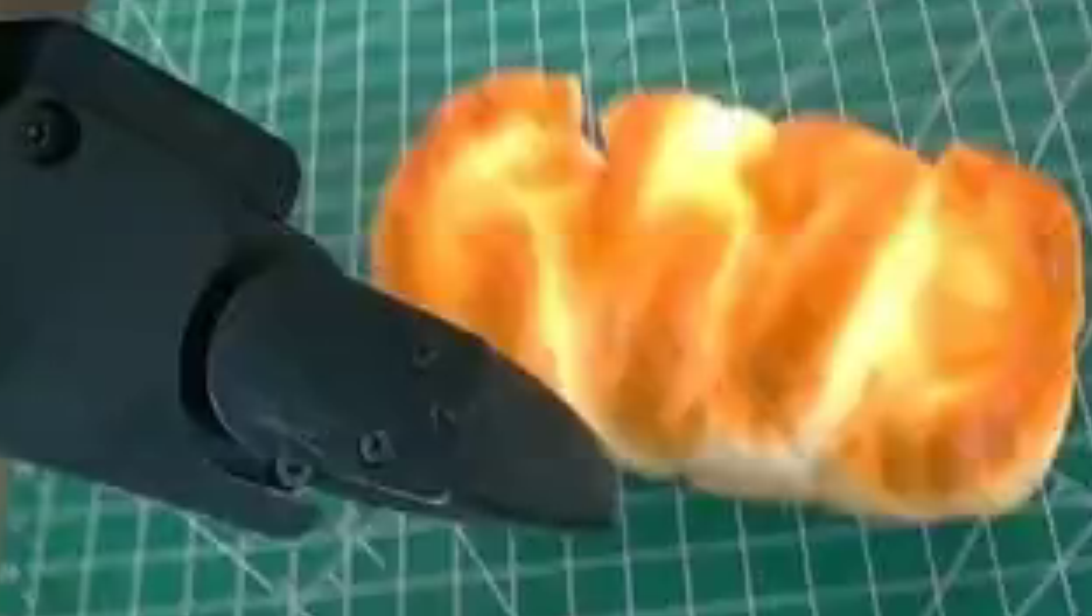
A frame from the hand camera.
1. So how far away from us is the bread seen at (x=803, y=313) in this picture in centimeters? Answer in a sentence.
From the lens, the bread seen at (x=803, y=313) is about 19.7 centimeters away.
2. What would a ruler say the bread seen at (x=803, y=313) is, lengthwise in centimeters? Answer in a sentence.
The true length of the bread seen at (x=803, y=313), not its pixel size, is 10.8 centimeters.
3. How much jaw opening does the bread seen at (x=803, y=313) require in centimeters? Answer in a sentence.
A grasp on the bread seen at (x=803, y=313) requires a jaw opening of about 5.8 centimeters.
